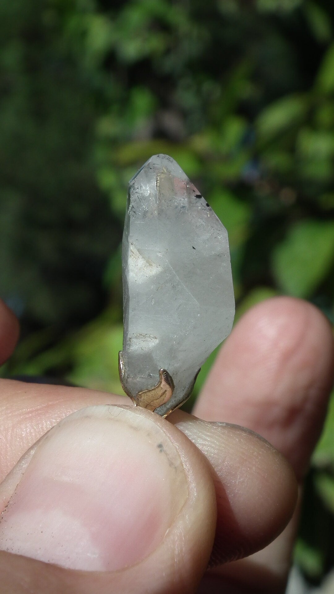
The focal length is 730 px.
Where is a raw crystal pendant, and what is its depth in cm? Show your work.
Location: (171, 286)
Edge pixels: (166, 415), (173, 160)
Size in pixels = sqrt((173 - 166)**2 + (415 - 160)**2) = 255 px
True size ~ 3.2 cm
Depth = focal length * true size / size in pixels = 730 * 3.2 / 255 = 9.2 cm
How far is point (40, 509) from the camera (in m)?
0.085
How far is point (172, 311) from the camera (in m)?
0.093
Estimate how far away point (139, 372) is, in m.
0.094
